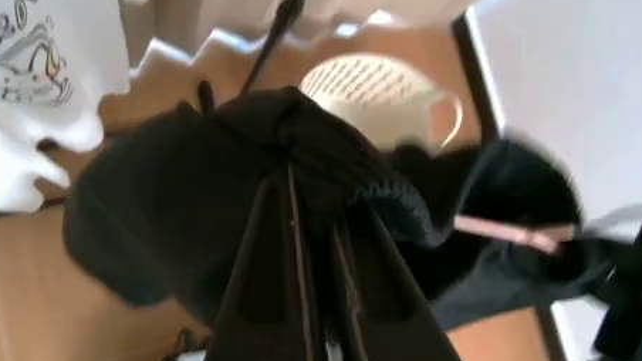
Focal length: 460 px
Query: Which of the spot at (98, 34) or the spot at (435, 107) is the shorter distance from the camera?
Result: The spot at (98, 34).
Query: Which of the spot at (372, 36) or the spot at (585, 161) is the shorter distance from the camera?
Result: The spot at (585, 161).
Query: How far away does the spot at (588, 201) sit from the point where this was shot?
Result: 137 centimetres.
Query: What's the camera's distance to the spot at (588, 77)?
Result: 126 centimetres.
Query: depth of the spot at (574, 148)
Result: 135 centimetres.
